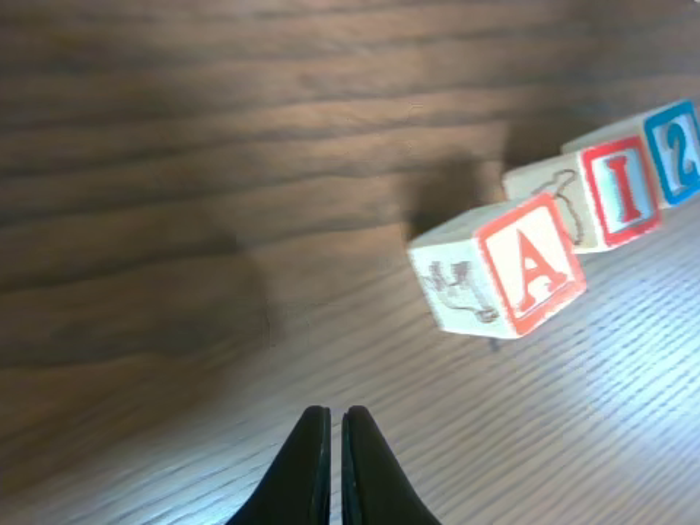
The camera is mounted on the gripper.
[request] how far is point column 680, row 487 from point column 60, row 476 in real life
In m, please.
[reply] About 0.22 metres.
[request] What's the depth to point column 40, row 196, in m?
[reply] About 0.10 metres.
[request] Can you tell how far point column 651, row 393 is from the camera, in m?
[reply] About 0.19 metres.
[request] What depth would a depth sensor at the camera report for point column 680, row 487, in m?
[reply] About 0.19 metres.
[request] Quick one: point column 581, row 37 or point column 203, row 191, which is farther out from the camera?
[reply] Point column 581, row 37.
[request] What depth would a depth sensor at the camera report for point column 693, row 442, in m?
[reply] About 0.20 metres.
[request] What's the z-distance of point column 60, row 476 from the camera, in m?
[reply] About 0.10 metres.
